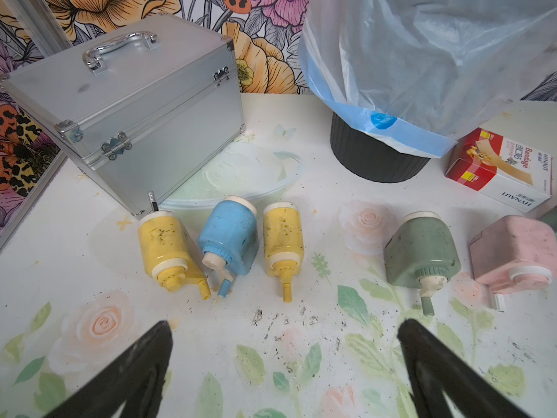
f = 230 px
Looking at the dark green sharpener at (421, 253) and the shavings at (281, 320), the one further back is the shavings.
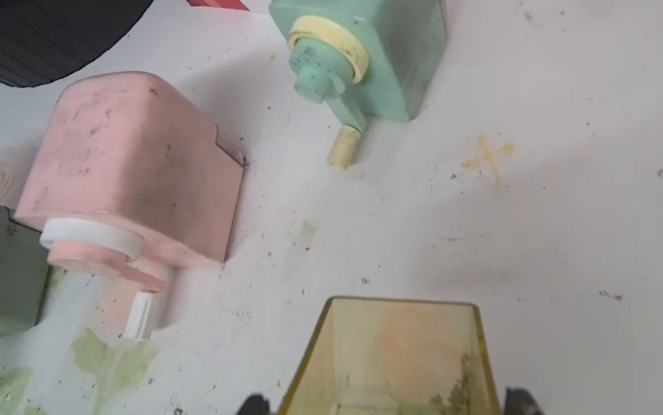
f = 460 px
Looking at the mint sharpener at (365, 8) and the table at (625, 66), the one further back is the table.
